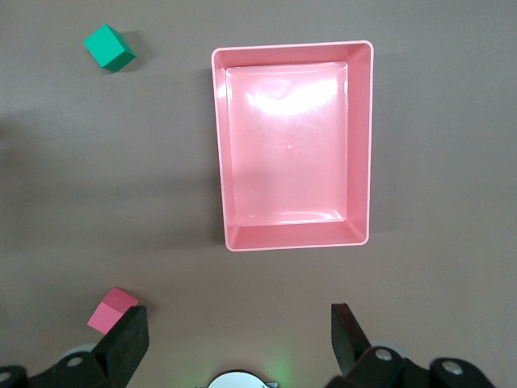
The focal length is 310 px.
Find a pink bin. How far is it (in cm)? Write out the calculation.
Location: (291, 243)
Opposite edges: (292, 44), (302, 246)
Span in the image = sqrt((302 - 292)^2 + (246 - 44)^2) = 202 px
Actual span: about 31.8 cm
Distance from the camera = focal length * actual span / span in the image = 310 * 31.8 / 202 = 48.8 cm
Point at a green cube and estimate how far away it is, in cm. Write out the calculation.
Location: (110, 48)
Opposite edges: (95, 59), (124, 38)
Span in the image = sqrt((124 - 95)^2 + (59 - 38)^2) = 36 px
Actual span: about 6.0 cm
Distance from the camera = focal length * actual span / span in the image = 310 * 6.0 / 36 = 51.7 cm
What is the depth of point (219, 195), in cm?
60.9
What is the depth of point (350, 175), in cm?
58.2
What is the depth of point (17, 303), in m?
0.665
